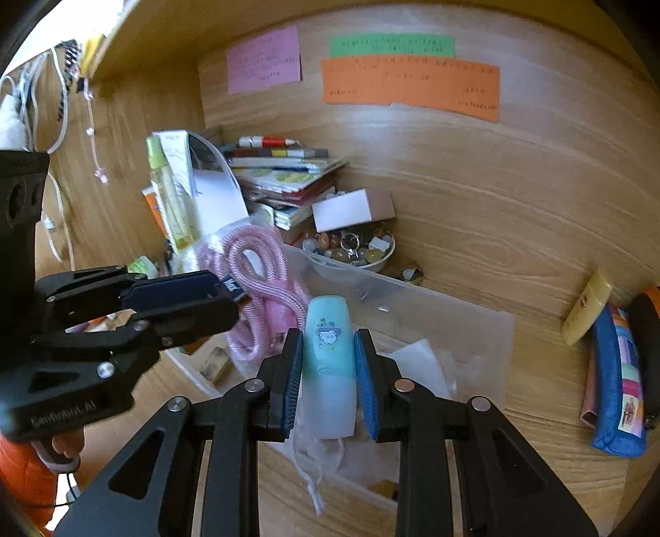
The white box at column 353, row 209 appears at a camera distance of 26 cm.
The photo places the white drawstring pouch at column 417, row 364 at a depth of 14 cm.
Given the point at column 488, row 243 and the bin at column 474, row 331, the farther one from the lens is the point at column 488, row 243.
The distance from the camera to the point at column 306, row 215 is 29 cm.
